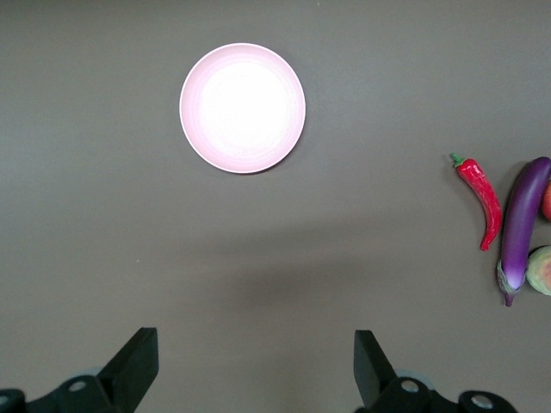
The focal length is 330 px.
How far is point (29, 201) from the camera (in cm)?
58.0
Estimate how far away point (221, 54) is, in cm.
51.3
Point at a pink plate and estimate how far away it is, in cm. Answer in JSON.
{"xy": [243, 108], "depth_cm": 53.4}
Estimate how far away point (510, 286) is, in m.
0.55
